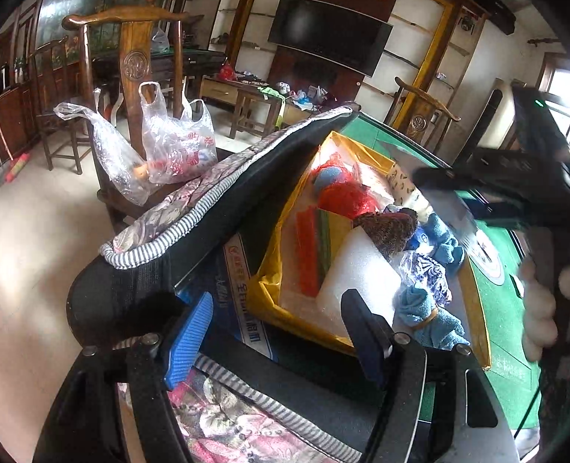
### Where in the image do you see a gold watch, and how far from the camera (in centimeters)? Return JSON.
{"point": null, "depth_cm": null}

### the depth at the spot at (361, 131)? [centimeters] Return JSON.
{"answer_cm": 54.2}

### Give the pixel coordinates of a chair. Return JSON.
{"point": [135, 64]}

